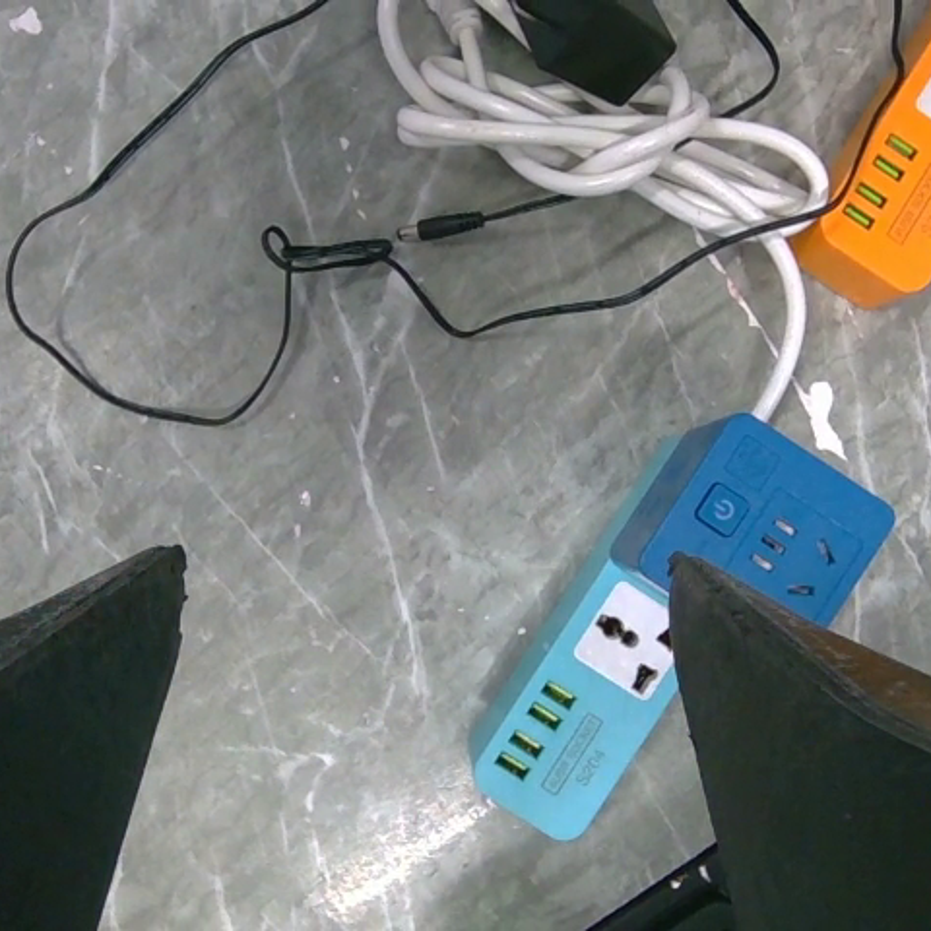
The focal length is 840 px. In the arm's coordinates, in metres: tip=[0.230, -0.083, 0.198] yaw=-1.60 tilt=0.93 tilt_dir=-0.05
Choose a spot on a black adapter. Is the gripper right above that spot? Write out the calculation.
Black adapter: at (600, 39)
Spot straight below the gripper: (427, 535)
Error right in the image ≈ 0.057 m
Error up in the image ≈ 0.172 m
Image right, in the arm's axes = (cos(yaw), sin(yaw)) = (cos(-1.60), sin(-1.60)) = (-0.029, -1.000)
Image up, in the arm's axes = (-sin(yaw), cos(yaw)) = (1.000, -0.029)
Move = error right * image right + error up * image up = 0.057 * (-0.029, -1.000) + 0.172 * (1.000, -0.029) = (0.170, -0.062) m
Target = tip + move = (0.230, -0.083) + (0.170, -0.062) = (0.400, -0.145) m
Distance to move = sqrt(0.170^2 + (-0.062)^2) = 0.181 m
Lined up (within 0.02 m)? 0.181 >= 0.02, so no
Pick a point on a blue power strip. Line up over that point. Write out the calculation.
Blue power strip: at (741, 503)
Spot straight below the gripper: (427, 535)
Error right in the image ≈ 0.095 m
Error up in the image ≈ 0.014 m
Image right, in the arm's axes = (cos(yaw), sin(yaw)) = (cos(-1.60), sin(-1.60)) = (-0.029, -1.000)
Image up, in the arm's axes = (-sin(yaw), cos(yaw)) = (1.000, -0.029)
Move = error right * image right + error up * image up = 0.095 * (-0.029, -1.000) + 0.014 * (1.000, -0.029) = (0.011, -0.095) m
Target = tip + move = (0.230, -0.083) + (0.011, -0.095) = (0.241, -0.178) m
Distance to move = sqrt(0.011^2 + (-0.095)^2) = 0.096 m
Lined up to begin with (within 0.02 m)? 0.096 >= 0.02, so no
